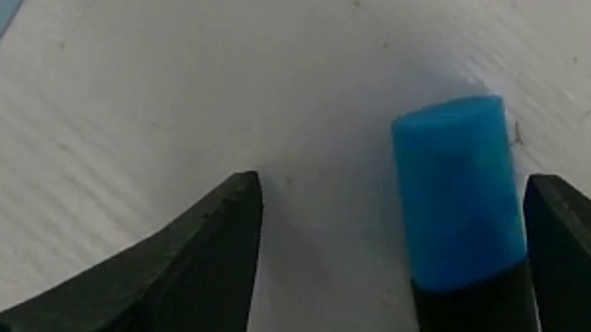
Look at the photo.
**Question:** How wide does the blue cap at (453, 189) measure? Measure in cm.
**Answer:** 2.2 cm

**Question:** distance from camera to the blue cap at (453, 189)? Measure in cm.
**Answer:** 14.3 cm

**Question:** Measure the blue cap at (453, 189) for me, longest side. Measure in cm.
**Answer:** 3.4 cm

